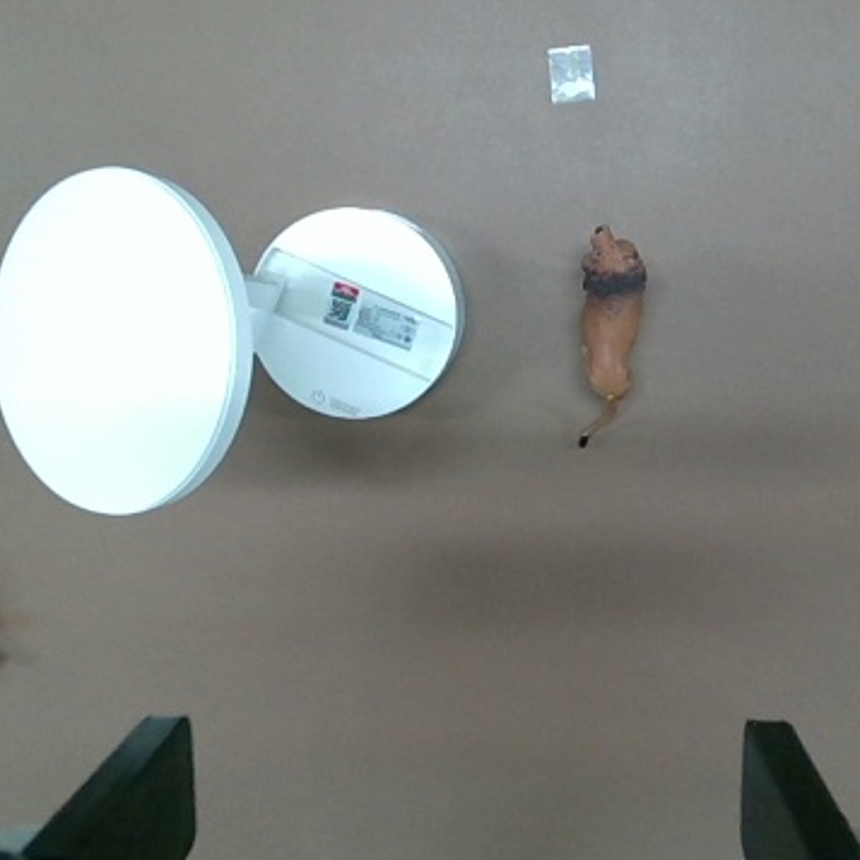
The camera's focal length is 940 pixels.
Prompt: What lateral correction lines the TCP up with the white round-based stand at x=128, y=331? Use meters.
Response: left 0.125 meters

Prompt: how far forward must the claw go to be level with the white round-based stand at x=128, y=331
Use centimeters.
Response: 15.6 centimeters

